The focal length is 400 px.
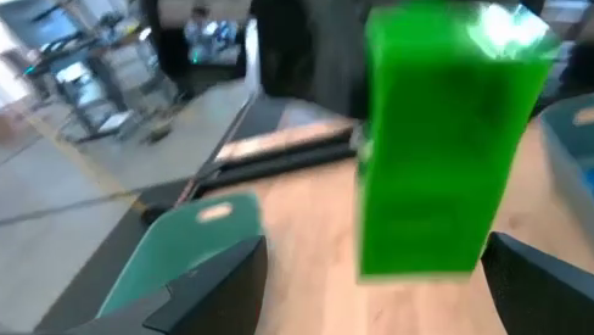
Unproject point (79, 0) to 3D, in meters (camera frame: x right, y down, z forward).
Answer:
(-2.374, -1.828, 4.680)

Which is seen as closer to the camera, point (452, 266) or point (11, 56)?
point (452, 266)

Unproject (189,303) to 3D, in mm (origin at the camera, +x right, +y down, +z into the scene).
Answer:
(-18, 24, 68)

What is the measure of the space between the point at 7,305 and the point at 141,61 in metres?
3.453

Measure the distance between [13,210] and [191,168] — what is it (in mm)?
1827

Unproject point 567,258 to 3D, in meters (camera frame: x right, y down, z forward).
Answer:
(0.254, 0.085, 0.340)

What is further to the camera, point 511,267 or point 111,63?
point 111,63

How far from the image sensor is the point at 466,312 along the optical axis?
1.095 feet

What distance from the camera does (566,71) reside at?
163 mm

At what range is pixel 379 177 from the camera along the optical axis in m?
0.081

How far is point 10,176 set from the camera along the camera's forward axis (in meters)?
4.751

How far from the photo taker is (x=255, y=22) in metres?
0.146

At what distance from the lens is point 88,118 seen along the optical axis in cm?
493.4

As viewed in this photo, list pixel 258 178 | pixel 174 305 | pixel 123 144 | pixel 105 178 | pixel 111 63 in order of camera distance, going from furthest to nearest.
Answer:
pixel 111 63, pixel 123 144, pixel 105 178, pixel 258 178, pixel 174 305

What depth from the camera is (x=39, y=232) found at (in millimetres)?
3152

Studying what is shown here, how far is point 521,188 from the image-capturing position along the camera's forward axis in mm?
441

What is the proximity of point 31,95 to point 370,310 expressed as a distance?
6.142 metres

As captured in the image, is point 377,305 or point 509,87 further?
point 377,305

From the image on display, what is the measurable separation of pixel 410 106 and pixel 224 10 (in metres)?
0.108

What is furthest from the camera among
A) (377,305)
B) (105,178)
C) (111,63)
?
(111,63)

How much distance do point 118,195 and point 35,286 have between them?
0.949 m

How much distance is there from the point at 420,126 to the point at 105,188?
3763 mm

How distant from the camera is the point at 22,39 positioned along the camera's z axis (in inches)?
169.25
